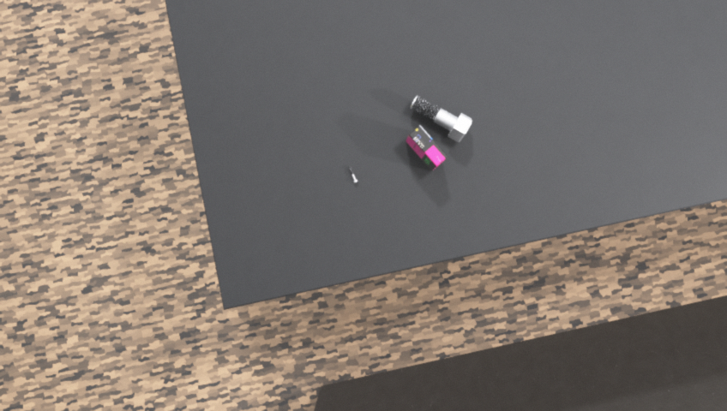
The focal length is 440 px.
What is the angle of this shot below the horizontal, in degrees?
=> 85 deg
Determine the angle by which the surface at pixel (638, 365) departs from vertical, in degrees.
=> 0 deg
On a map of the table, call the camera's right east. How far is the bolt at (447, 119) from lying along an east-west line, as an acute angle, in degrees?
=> 30 deg
